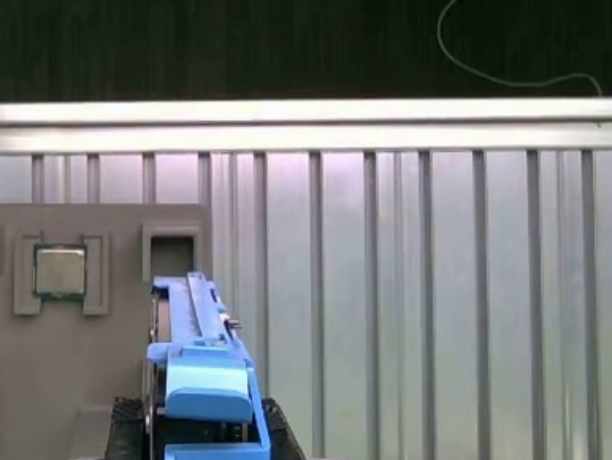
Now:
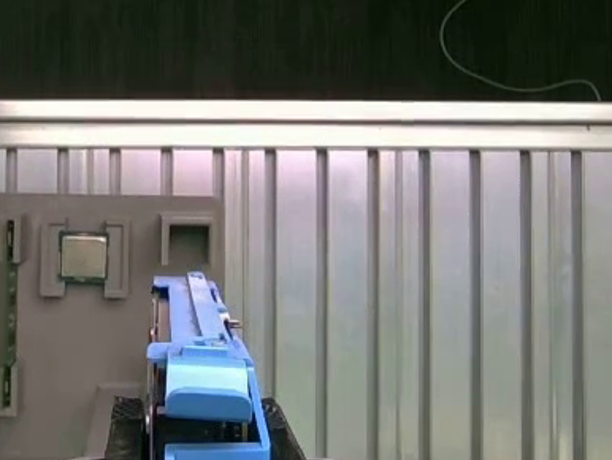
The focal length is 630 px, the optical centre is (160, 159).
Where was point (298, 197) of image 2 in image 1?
[291, 203]
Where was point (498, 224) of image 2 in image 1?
[505, 229]
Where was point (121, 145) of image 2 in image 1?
[100, 150]
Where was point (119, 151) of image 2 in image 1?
[98, 157]
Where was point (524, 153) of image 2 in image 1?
[530, 152]
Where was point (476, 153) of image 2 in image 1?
[480, 153]
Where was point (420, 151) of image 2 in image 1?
[421, 152]
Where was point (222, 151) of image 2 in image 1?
[209, 155]
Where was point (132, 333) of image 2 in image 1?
[115, 351]
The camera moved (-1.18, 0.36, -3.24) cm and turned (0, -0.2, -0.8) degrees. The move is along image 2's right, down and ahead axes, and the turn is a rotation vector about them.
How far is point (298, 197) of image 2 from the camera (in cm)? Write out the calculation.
In image 1: (291, 203)
Lens distortion: small
Corrected for the turn = (291, 203) rotated by (0, 0.2, 0.8) degrees = (293, 205)
Parallax in y = 205 − 197 = 8 px, too small to triangulate
Depth by eye ≈ 48.3 cm
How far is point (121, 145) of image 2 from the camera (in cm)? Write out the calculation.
In image 1: (100, 150)
Lens distortion: small
Corrected for the turn = (100, 150) rotated by (0, 0.2, 0.8) degrees = (102, 149)
Parallax in x = 102 − 121 = -19 px
Pixels from centre = 102 − 160 = -58 px
Depth = (focal length × move right − pixels from centre × move ahead) ÷ parallax = (630 × (-1.18) − (-58) × (-3.24)) ÷ (-19) = (-743.4 − 187.92) ÷ (-19) = -931.32 ÷ (-19) = 49.0 cm
